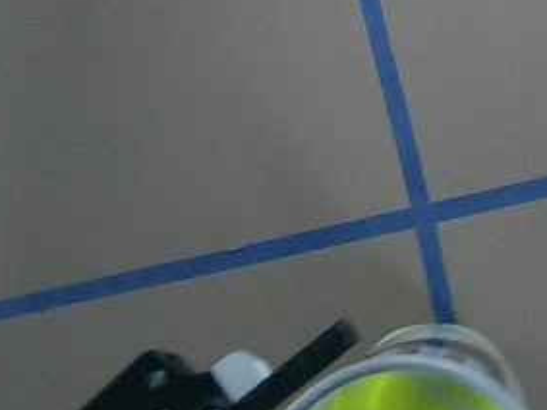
[request] Is it the point at 219,405 or the point at 524,285 that's closer to the camera?
[reply] point at 219,405
[request] What distance separates the point at 408,103 from the camera, in cm? Number only.
[reply] 44.1
[request] How far off is the point at 403,327 from whoever took this picture, in cm? Number only.
[reply] 43.4
[request] What is the direct line distance between the point at 546,378 and the point at 350,304, in cm? Number only.
[reply] 9.6
